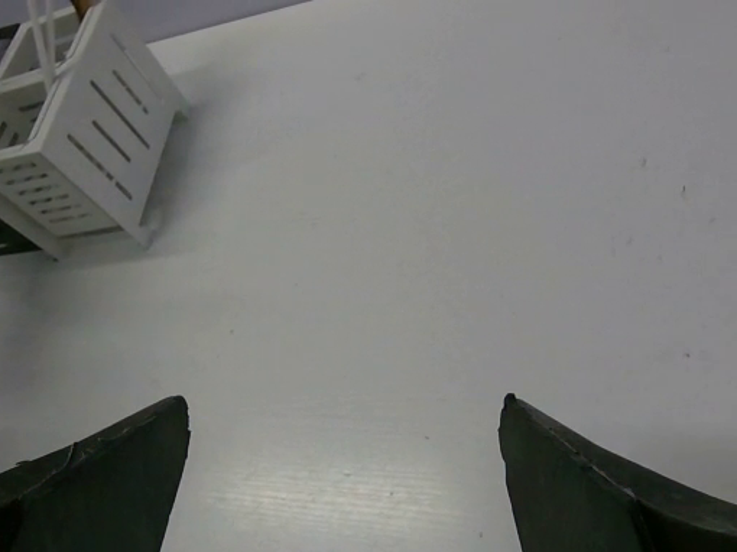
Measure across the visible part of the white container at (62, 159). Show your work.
True span ≈ 21.7 cm
Edge pixels: (28, 239), (136, 36)
Span in the image = √((136 - 28)² + (239 - 36)²) = 230 px
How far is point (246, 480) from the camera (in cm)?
39.4
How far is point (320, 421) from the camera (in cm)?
39.6
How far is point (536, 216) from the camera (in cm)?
41.3
